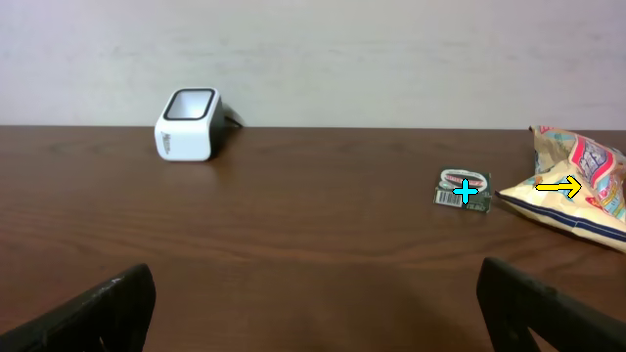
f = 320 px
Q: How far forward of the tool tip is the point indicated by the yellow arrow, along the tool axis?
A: About 246 mm along the axis.
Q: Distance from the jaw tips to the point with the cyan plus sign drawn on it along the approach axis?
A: 279 mm in the pointing direction.
